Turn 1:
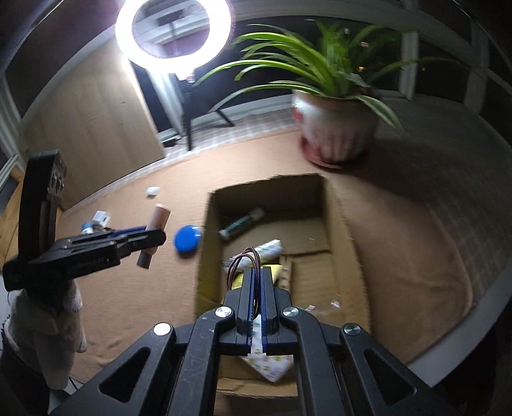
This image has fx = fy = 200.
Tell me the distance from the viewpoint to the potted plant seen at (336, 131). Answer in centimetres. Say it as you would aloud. Twenty-six centimetres
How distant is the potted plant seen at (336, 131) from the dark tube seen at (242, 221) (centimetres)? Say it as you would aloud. Twenty centimetres
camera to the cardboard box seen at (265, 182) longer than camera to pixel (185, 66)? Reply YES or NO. NO
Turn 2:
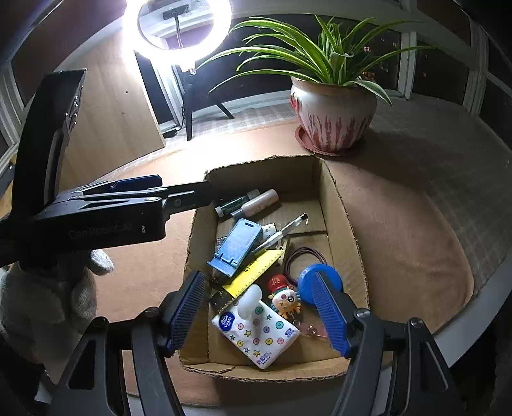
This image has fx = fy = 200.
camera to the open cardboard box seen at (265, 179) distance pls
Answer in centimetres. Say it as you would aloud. Twenty-eight centimetres
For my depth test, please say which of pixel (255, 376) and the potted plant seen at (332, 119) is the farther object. The potted plant seen at (332, 119)
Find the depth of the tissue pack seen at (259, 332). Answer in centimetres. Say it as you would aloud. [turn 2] Seventeen centimetres
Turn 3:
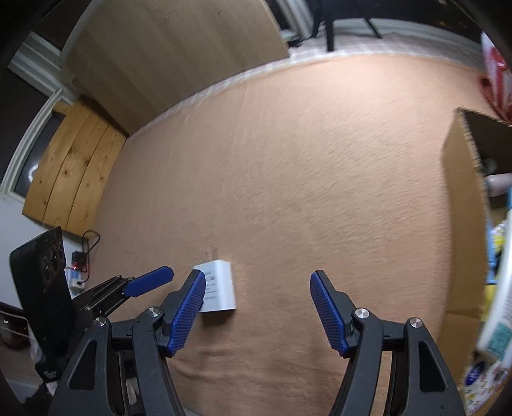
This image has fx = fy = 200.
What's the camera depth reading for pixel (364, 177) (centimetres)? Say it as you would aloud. Fifteen centimetres
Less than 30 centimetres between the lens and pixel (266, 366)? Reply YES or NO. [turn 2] YES
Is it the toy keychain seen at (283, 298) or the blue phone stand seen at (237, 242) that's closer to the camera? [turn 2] The toy keychain
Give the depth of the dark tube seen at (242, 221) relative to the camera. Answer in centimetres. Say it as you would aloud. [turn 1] Twenty-nine centimetres
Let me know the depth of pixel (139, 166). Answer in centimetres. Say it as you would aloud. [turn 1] Forty-nine centimetres
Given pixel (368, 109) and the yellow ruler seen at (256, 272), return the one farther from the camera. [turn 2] Pixel (368, 109)
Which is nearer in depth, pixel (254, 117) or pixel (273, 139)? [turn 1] Pixel (273, 139)
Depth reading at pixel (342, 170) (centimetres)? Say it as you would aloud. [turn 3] Sixteen centimetres
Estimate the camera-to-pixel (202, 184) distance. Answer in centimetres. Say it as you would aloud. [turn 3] Twenty-four centimetres
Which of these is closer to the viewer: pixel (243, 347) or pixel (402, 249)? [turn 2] Pixel (243, 347)
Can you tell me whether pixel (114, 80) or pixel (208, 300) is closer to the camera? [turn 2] Pixel (208, 300)
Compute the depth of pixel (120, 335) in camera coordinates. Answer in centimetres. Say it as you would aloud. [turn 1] Twenty-three centimetres
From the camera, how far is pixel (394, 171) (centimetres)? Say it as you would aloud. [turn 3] Fourteen centimetres
